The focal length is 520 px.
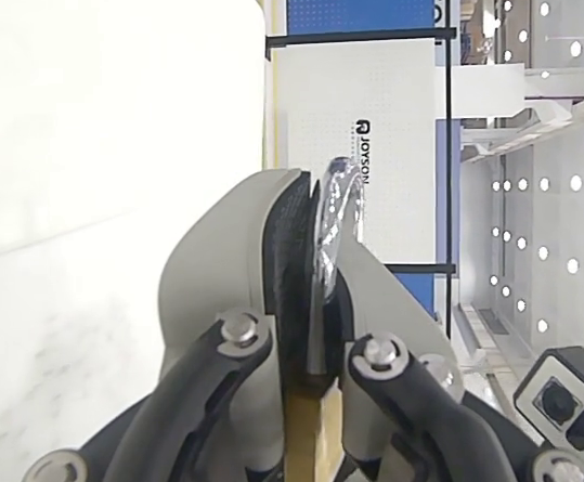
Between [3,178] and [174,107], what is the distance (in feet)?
0.668

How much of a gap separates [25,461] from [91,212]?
144mm

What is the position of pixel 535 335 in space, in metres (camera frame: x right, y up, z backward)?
(3.611, -1.400, -7.473)

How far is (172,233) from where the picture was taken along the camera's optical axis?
0.446m

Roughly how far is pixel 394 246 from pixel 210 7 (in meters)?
2.697

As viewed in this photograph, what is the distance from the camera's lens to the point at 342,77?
9.952ft

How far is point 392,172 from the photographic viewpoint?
9.980 ft

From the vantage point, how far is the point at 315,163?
3.142m

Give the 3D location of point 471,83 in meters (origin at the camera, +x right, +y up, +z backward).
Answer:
(2.228, 1.948, -6.213)

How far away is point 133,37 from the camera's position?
364 mm

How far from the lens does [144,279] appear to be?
0.400 metres

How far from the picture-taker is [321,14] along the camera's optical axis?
9.872 ft

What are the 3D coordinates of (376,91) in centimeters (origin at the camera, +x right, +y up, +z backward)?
(49.8, 88.3, -300.1)

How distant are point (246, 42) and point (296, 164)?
101.22 inches

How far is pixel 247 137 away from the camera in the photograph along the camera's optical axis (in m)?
0.643

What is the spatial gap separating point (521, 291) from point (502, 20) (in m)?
3.917

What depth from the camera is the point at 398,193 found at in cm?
305.1
